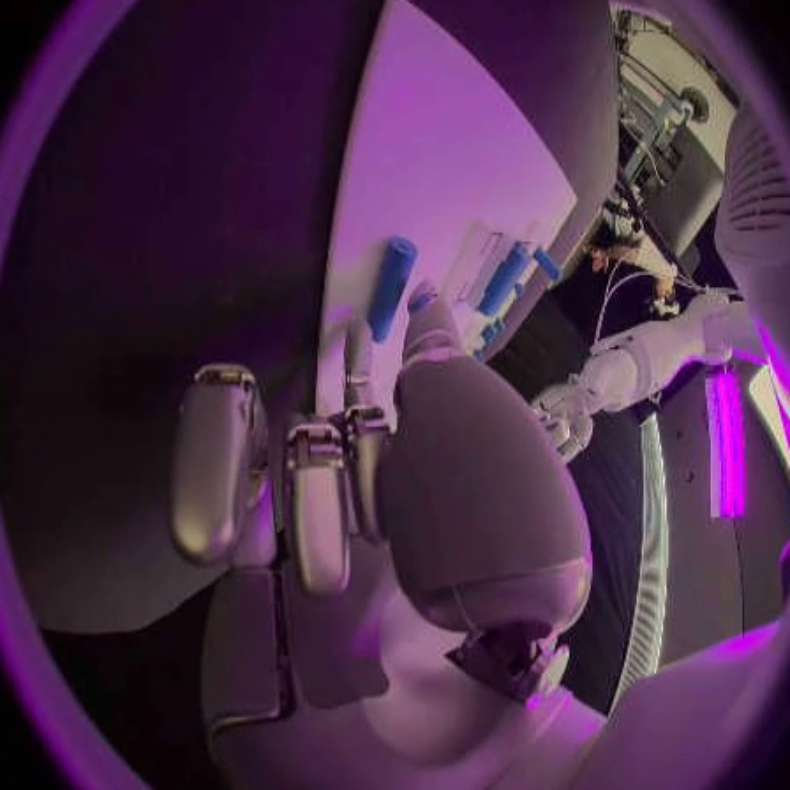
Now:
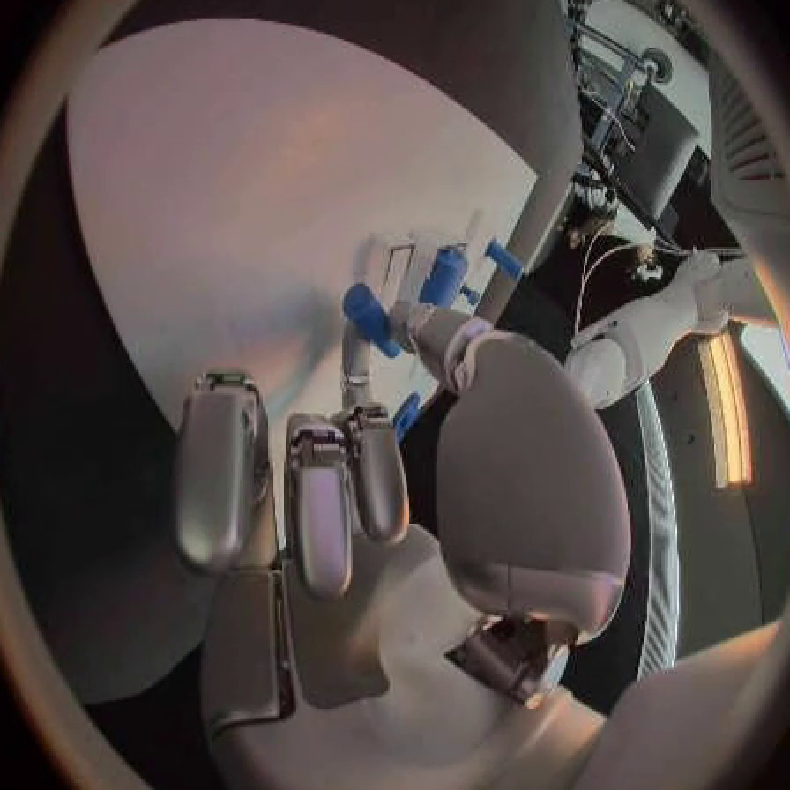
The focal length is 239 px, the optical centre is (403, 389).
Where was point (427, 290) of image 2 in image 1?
[499, 272]
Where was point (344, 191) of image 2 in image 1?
[475, 182]
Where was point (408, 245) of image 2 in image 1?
[499, 232]
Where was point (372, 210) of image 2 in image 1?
[483, 200]
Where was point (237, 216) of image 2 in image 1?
[427, 170]
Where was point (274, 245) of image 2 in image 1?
[434, 201]
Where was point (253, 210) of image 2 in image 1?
[435, 172]
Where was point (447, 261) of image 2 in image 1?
[518, 252]
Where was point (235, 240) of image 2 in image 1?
[420, 186]
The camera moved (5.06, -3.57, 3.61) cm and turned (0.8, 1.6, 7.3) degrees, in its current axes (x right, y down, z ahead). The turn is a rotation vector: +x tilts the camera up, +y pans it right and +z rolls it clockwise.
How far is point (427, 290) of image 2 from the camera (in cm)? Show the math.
In image 1: (499, 272)
Lens distortion: too large to triangulate
Estimated depth ≈ 15.2 cm
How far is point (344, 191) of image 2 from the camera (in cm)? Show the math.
In image 1: (475, 182)
Lens distortion: too large to triangulate
Estimated depth ≈ 8.3 cm
